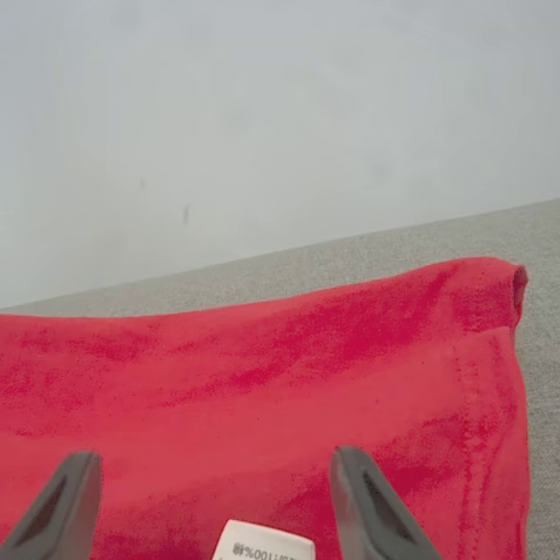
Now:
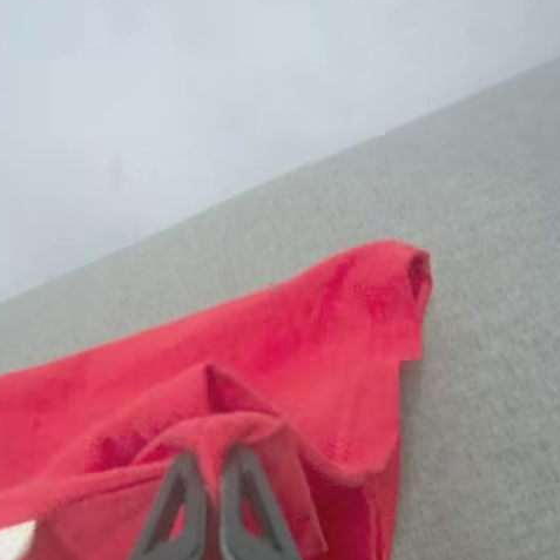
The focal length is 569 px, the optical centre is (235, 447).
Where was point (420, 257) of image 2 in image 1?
[521, 276]
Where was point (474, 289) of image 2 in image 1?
[557, 330]
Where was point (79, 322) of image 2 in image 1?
[144, 312]
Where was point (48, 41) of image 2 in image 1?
[162, 82]
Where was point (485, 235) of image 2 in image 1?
out of view
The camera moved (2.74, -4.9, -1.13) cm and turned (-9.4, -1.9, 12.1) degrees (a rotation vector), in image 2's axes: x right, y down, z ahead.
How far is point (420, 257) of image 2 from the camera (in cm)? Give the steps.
Match in image 1: (521, 276)
Lens distortion: small
Without the rotation = (521, 276) rotated by (9.4, 1.9, -12.1) degrees = (511, 99)
Disparity in y = 99 − 257 = -158 px
Pixels from centre = 99 − 447 = -348 px
Depth = (focal length × move down − pixels from centre × move ahead) / disparity = (569 × (-4.9) − (-348) × (-1.13)) / (-158) = (-2788.1 − 393.24) / (-158) = -3181.34 / (-158) = 20.1 cm
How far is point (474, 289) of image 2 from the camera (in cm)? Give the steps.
Match in image 1: (557, 330)
Lens distortion: small
Without the rotation = (557, 330) rotated by (9.4, 1.9, -12.1) degrees = (558, 152)
Disparity in y = 152 − 289 = -137 px
Pixels from centre = 152 − 447 = -295 px
Depth = (focal length × move down − pixels from centre × move ahead) / disparity = (569 × (-4.9) − (-295) × (-1.13)) / (-137) = (-2788.1 − 333.35) / (-137) = -3121.45 / (-137) = 22.8 cm
